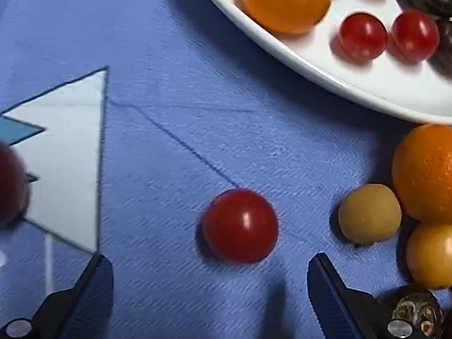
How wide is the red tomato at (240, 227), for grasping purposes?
30 millimetres.
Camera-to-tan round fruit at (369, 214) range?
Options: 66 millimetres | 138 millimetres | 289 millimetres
138 millimetres
